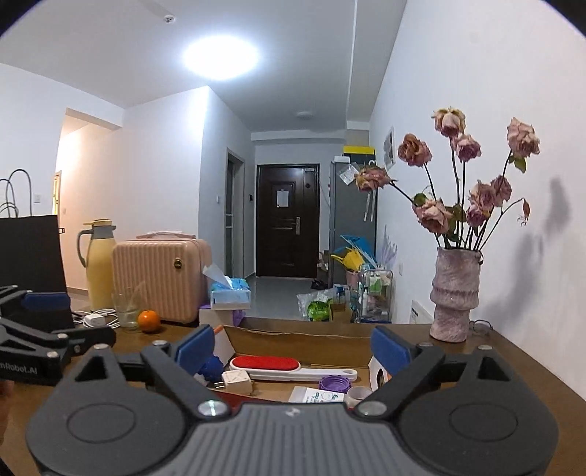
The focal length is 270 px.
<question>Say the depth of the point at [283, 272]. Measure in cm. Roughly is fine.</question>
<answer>503</answer>
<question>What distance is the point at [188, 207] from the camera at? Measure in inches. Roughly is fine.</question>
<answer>110</answer>
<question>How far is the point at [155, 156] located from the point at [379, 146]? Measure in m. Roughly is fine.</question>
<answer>2.58</answer>
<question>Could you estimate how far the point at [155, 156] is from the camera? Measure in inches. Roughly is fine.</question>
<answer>109</answer>
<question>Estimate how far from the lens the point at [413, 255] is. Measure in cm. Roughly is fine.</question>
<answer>163</answer>
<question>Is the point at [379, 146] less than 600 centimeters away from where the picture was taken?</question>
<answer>yes</answer>
